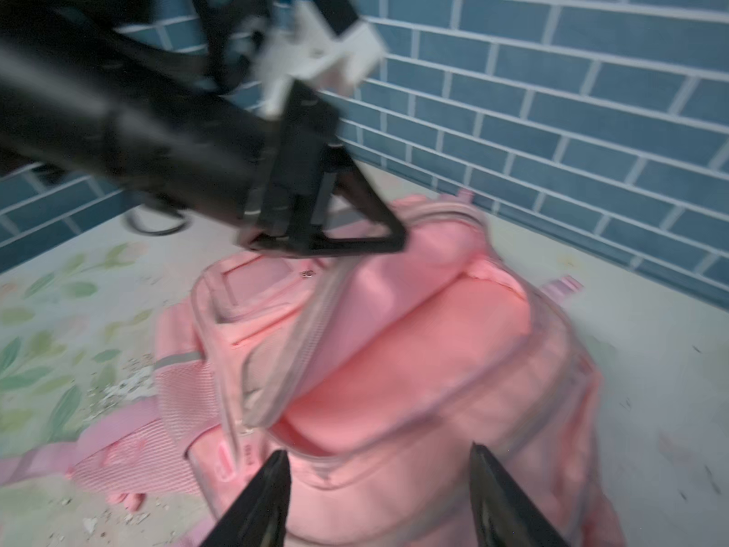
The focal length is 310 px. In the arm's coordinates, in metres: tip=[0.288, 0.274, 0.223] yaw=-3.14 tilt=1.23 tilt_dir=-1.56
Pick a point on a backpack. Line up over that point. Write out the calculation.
Backpack: at (454, 340)
Spot straight below the gripper: below the picture
Error right in the picture ≈ 0.061 m
Error up in the picture ≈ 0.107 m
Picture right, in the arm's axes = (cos(yaw), sin(yaw)) = (cos(-3.14), sin(-3.14)) = (-1.000, -0.002)
Picture up, in the arm's axes = (-sin(yaw), cos(yaw)) = (0.002, -1.000)
Move = error right × picture right + error up × picture up = 0.061 × (-1.000, -0.002) + 0.107 × (0.002, -1.000) = (-0.061, -0.107) m
New position = tip + move = (0.288, 0.274) + (-0.061, -0.107) = (0.227, 0.167) m
Distance to move = √((-0.061)² + (-0.107)²) = 0.123 m
Lined up already (within 0.02 m)? 0.123 ≥ 0.02, so no
